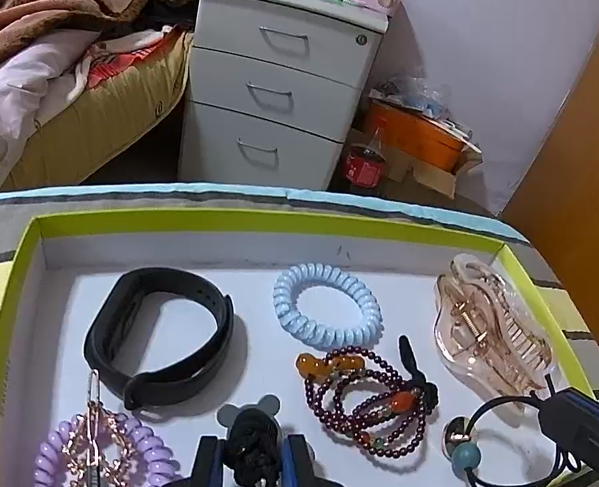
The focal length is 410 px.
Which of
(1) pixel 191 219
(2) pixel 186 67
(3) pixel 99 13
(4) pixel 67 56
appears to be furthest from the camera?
(2) pixel 186 67

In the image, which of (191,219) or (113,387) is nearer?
(113,387)

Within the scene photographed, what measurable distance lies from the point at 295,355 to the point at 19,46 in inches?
25.94

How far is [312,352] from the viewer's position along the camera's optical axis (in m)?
0.182

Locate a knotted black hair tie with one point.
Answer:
[252, 451]

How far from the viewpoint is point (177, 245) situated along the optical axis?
0.193 metres

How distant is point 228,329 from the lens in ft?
0.525

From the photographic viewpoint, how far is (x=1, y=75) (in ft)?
1.477

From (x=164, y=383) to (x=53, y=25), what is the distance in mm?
727

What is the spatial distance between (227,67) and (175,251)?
2.615ft

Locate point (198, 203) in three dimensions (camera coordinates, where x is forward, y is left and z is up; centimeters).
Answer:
(24.2, 6.0, 2.5)

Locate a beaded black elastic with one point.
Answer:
[503,451]

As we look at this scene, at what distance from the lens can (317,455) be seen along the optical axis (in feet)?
0.473

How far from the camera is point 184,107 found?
0.949m

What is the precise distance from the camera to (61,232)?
168mm

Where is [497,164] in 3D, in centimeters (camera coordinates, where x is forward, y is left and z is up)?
(132.4, -69.7, 31.2)

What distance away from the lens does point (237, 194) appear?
258 millimetres

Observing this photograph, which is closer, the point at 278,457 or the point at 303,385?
the point at 278,457

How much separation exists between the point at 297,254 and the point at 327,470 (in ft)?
0.371
